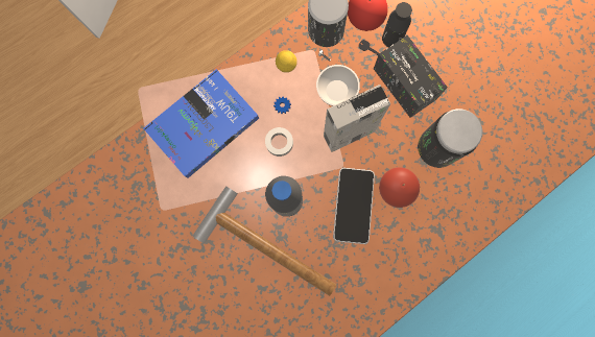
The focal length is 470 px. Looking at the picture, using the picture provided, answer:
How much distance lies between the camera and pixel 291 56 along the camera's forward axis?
36.15 inches

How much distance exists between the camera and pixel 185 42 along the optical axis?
1.83 m

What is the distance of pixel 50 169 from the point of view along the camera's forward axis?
5.793 feet

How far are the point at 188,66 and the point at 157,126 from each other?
0.96 m

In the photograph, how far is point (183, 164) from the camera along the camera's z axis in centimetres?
90.3

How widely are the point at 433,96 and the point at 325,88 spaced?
0.701ft

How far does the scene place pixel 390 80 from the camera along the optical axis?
2.964ft

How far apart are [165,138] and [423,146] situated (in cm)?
48.7

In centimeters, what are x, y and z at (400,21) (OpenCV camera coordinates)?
(18.8, -27.0, 85.7)

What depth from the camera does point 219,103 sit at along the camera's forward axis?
920 millimetres

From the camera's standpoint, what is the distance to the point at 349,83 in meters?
0.94

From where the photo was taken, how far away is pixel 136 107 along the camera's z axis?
1796mm

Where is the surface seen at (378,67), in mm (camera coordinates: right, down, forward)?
(159, -199, 919)

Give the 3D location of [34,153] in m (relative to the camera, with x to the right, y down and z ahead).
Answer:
(-0.951, -0.054, 1.776)

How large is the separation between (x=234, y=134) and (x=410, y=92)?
341 millimetres

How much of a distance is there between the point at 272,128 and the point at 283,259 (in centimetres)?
24.8

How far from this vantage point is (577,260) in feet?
2.45
